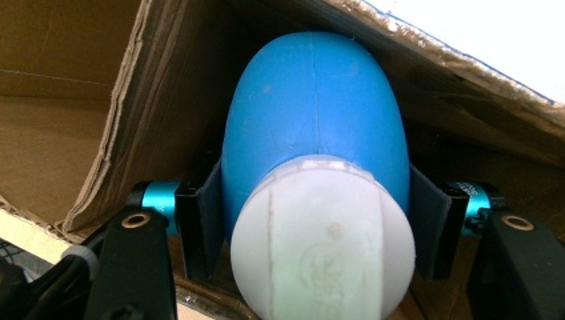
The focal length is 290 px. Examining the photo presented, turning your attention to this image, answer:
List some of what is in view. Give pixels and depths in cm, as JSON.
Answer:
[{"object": "white cap", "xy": [323, 240], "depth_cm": 5.5}]

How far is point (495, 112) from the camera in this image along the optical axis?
0.088 meters

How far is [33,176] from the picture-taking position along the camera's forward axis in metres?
0.105

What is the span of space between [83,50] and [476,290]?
0.762ft

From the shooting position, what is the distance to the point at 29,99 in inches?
6.28

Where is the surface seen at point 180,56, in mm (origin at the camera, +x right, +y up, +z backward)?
(-36, 37, -103)

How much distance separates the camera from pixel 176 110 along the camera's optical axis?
0.120 metres

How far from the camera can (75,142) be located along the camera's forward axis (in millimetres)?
143

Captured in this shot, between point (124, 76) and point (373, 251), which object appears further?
point (124, 76)

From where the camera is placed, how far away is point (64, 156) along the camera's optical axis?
12.7cm

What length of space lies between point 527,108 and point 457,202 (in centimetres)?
2.9

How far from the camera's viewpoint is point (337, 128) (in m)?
0.073

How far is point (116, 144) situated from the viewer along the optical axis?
0.090m

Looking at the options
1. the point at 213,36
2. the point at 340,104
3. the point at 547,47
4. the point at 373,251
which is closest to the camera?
the point at 373,251

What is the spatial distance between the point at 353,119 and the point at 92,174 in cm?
8.2

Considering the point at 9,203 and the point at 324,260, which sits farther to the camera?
the point at 9,203

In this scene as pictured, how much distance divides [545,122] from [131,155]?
117 millimetres

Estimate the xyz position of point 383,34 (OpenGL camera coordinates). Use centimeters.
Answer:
(2.6, 3.2, -7.3)
